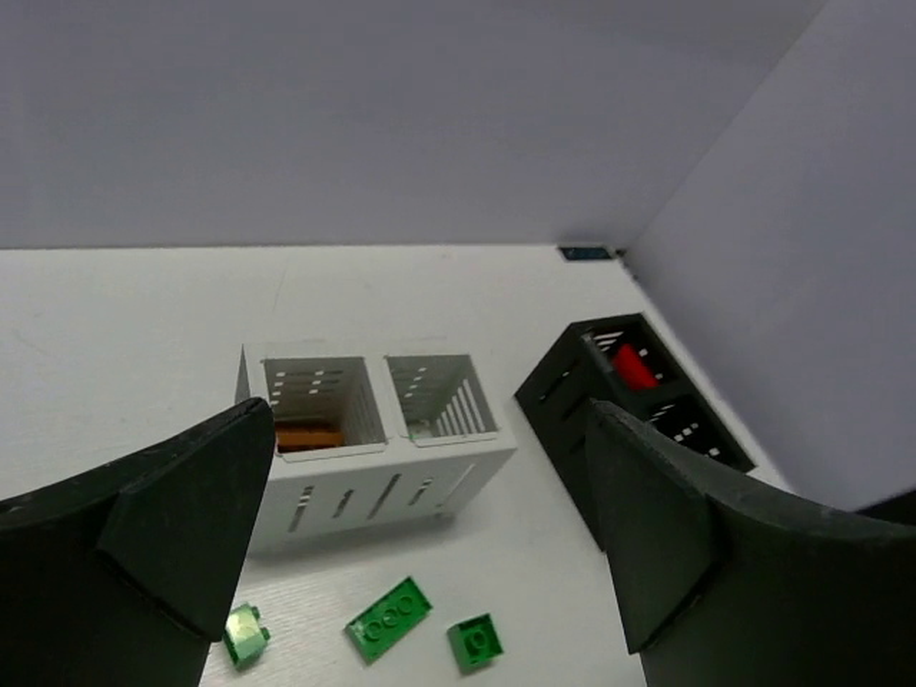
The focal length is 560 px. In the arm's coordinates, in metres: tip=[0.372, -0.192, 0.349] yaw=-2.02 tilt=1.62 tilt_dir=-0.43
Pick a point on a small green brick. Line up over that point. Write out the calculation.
Small green brick: at (475, 644)
Where the gripper would land: (260, 682)
Error right in the image ≈ 0.154 m
Error up in the image ≈ 0.035 m
Image right, in the arm's axes = (cos(yaw), sin(yaw)) = (cos(-2.02), sin(-2.02)) = (-0.434, -0.901)
Image up, in the arm's axes = (-sin(yaw), cos(yaw)) = (0.901, -0.434)
Move = error right × image right + error up × image up = 0.154 × (-0.434, -0.901) + 0.035 × (0.901, -0.434) = (-0.035, -0.154) m
Target = tip + move = (0.372, -0.192) + (-0.035, -0.154) = (0.337, -0.346) m
Length of the move = √((-0.035)² + (-0.154)²) = 0.158 m
Already lined up (within 0.02 m)? 0.158 ≥ 0.02, so no
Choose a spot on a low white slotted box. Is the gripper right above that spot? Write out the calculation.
Low white slotted box: at (341, 382)
Where the gripper would land: (260, 682)
Error right in the image ≈ 0.008 m
Error up in the image ≈ 0.191 m
Image right, in the arm's axes = (cos(yaw), sin(yaw)) = (cos(-2.02), sin(-2.02)) = (-0.434, -0.901)
Image up, in the arm's axes = (-sin(yaw), cos(yaw)) = (0.901, -0.434)
Move = error right × image right + error up × image up = 0.008 × (-0.434, -0.901) + 0.191 × (0.901, -0.434) = (0.169, -0.090) m
Target = tip + move = (0.372, -0.192) + (0.169, -0.090) = (0.541, -0.282) m
Length of the move = √(0.169² + (-0.090)²) = 0.191 m
Lined up (within 0.02 m)? 0.191 ≥ 0.02, so no
